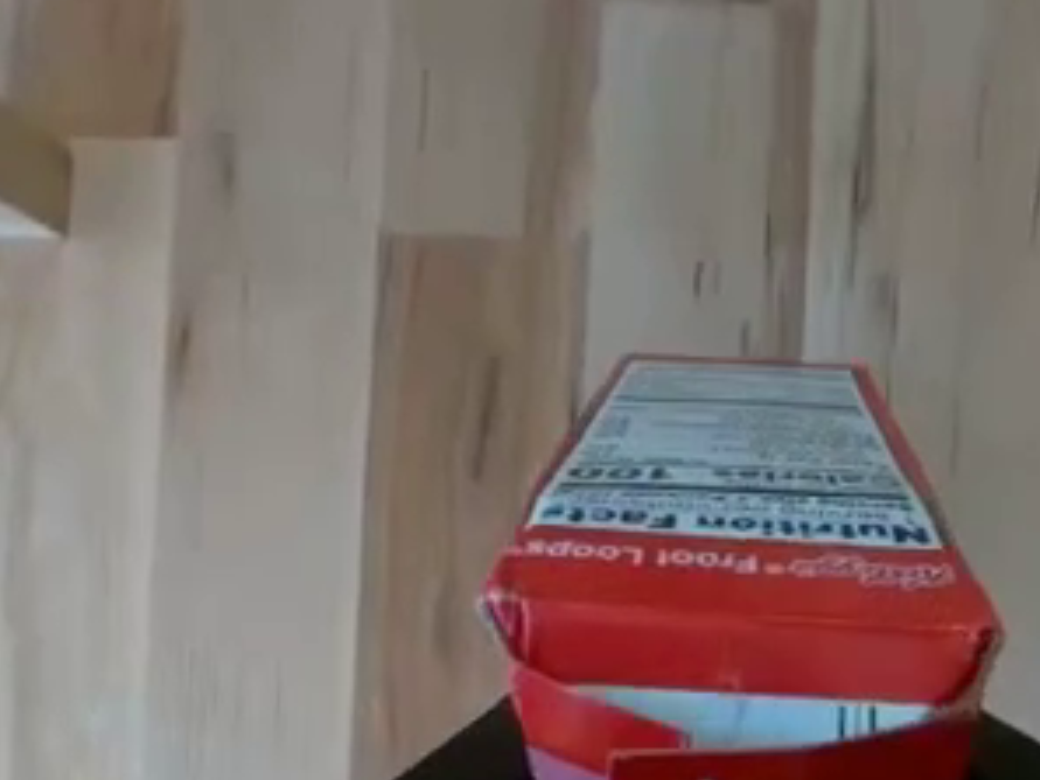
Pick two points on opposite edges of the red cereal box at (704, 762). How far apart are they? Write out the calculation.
Actual size ~ 3.1 cm
Opposite edges: (534, 762), (964, 762)
Size in pixels = 964 - 534 = 430 px
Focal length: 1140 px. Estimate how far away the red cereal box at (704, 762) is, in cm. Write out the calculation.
Distance from the camera = focal length * actual size / size in pixels = 1140 * 3.1 / 430 = 8.2 cm
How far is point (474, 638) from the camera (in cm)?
23.1
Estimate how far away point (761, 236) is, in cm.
23.0
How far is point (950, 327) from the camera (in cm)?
22.7
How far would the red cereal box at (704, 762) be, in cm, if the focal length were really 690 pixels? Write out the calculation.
Distance from the camera = focal length * actual size / size in pixels = 690 * 3.1 / 430 = 5.0 cm
